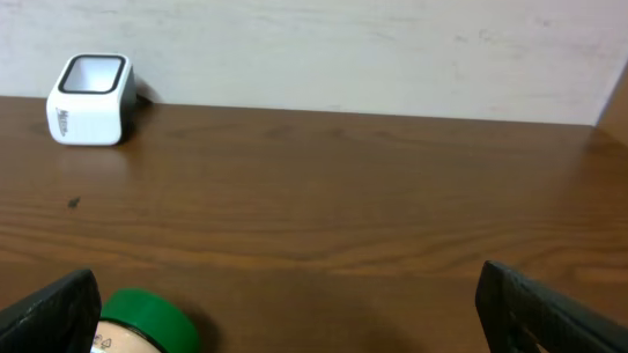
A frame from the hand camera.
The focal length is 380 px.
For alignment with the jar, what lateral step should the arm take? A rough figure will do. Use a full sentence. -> Seen from the wrist camera, the jar is offset from the fingertips by 7 centimetres to the left.
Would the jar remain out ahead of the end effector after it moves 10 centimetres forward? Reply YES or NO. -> NO
